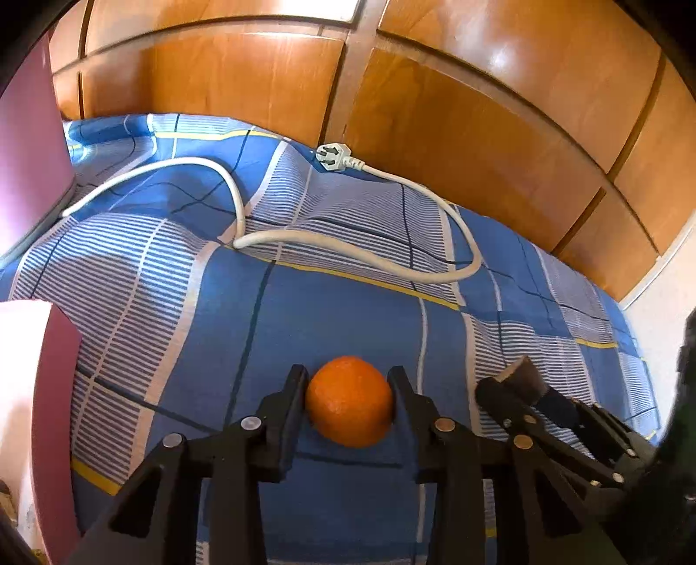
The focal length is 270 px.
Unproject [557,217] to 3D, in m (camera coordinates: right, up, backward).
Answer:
(0.313, 0.126, -0.289)

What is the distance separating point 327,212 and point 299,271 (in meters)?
0.067

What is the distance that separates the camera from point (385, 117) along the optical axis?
22.7cm

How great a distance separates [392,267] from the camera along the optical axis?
143 mm

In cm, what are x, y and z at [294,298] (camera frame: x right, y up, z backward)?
(-2.7, 0.2, -13.9)

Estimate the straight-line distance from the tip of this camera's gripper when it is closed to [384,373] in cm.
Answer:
2.1

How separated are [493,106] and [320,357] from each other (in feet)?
0.983

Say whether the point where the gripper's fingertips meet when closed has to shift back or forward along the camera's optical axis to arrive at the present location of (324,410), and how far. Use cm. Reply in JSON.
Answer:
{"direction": "back", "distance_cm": 4.0}

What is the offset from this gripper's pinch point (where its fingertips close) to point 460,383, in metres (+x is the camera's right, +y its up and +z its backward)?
(0.070, -0.015, -0.016)

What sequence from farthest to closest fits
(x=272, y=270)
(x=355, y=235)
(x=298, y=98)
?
1. (x=298, y=98)
2. (x=355, y=235)
3. (x=272, y=270)

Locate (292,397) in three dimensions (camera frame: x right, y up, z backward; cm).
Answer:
(-1.9, -3.4, -9.1)

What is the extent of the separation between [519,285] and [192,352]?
0.272 m

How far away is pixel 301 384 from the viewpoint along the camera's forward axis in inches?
4.00

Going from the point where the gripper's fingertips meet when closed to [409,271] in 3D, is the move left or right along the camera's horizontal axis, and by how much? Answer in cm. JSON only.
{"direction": "right", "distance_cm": 3.6}

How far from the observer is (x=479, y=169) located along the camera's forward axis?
260mm

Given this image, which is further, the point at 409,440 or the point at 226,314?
the point at 226,314

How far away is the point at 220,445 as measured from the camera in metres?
0.063

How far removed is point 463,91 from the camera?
191 millimetres

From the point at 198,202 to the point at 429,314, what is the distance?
0.188m

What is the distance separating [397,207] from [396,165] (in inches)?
3.48

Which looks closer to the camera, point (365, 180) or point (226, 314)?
point (226, 314)

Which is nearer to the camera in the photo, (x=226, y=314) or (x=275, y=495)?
(x=275, y=495)

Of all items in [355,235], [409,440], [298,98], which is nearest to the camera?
[409,440]

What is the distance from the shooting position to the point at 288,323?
0.132 m

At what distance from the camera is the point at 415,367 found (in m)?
0.145

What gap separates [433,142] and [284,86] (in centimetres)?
17.0

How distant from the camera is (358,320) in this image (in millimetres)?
148
